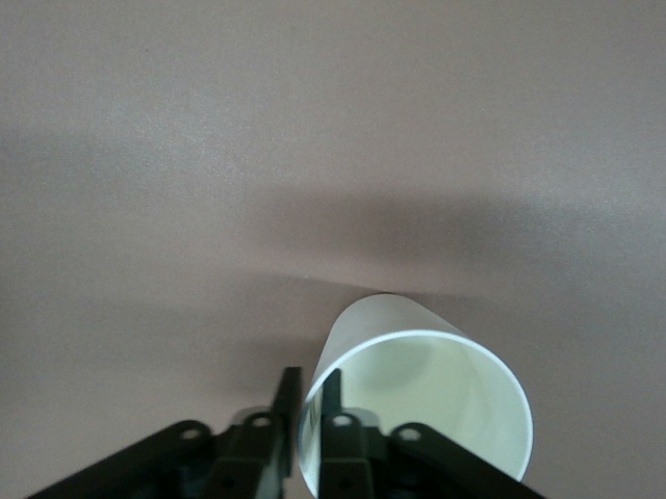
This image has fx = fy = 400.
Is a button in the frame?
No.

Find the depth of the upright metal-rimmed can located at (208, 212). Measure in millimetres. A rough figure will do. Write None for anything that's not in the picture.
None

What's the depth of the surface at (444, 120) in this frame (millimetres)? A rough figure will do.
194 millimeters.

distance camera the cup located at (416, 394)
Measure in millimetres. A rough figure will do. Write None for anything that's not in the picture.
204 millimeters.

